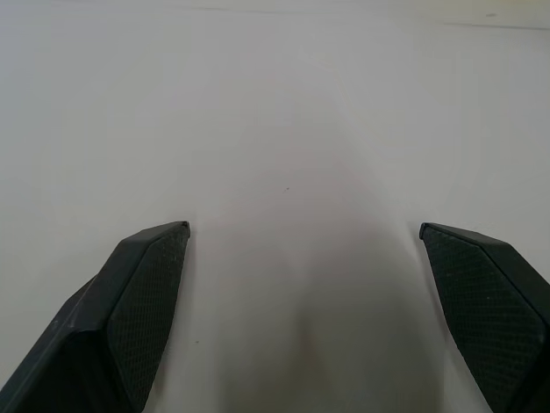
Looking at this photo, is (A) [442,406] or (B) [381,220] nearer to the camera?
(A) [442,406]

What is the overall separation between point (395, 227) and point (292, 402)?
0.06m

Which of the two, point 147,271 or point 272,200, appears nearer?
point 147,271

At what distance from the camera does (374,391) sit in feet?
0.26

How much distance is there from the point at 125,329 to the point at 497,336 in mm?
70

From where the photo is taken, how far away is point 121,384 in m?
0.06

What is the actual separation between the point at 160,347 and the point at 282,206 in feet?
0.19

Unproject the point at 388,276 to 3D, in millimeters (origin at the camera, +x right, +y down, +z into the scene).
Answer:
(33, 20, 100)

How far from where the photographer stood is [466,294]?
0.251 feet

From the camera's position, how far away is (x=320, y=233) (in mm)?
108

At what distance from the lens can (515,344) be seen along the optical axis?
61 millimetres

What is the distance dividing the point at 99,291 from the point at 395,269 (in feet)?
0.26

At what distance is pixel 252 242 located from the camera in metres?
0.10

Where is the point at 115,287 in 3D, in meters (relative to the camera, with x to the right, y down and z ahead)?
(-0.029, 0.015, 0.062)

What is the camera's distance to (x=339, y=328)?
0.294ft

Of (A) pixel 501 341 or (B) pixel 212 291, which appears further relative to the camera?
(B) pixel 212 291

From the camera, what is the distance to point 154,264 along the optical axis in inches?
2.94

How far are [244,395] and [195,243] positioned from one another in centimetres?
4.5

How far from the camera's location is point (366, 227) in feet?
0.36

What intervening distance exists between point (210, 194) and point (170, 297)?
0.05m

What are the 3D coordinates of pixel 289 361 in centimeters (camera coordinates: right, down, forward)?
(0.4, 3.8, 8.4)
